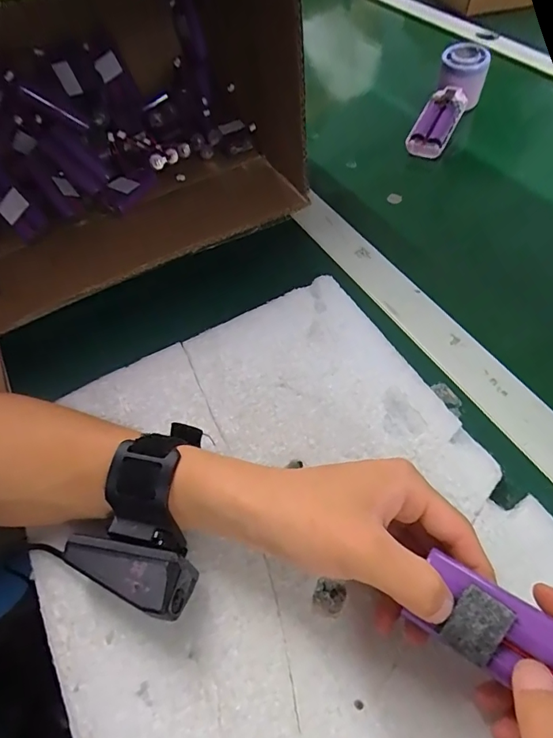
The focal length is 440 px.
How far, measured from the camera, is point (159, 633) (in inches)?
9.47

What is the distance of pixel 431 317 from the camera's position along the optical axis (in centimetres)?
37.1

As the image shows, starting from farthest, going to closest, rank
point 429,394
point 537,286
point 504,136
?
point 537,286 > point 504,136 > point 429,394

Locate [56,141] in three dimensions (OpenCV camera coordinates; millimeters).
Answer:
(-211, -218, 425)

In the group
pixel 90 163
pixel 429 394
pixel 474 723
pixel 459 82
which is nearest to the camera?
pixel 474 723

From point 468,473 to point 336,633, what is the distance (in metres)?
0.125

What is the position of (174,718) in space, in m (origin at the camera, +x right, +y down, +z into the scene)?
(-0.050, 0.173, 0.219)

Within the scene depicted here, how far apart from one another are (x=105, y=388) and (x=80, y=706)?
0.638 ft

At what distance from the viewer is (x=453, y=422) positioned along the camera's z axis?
30.5 cm

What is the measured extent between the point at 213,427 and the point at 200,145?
0.353 metres

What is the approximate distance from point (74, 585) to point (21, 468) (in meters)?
0.076

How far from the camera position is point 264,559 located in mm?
262

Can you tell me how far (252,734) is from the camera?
0.215 meters

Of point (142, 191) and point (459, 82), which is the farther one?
point (459, 82)

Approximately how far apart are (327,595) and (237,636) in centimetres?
5.4

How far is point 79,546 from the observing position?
239mm

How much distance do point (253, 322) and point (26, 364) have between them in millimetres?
216

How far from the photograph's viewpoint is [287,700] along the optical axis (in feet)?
0.729

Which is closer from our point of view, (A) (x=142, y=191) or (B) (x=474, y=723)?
(B) (x=474, y=723)

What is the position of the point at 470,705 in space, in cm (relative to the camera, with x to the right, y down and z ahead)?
(9.5, 16.4, 21.6)

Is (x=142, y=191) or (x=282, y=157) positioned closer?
(x=142, y=191)

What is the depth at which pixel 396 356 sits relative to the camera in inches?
13.24

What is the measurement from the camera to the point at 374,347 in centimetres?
34.0
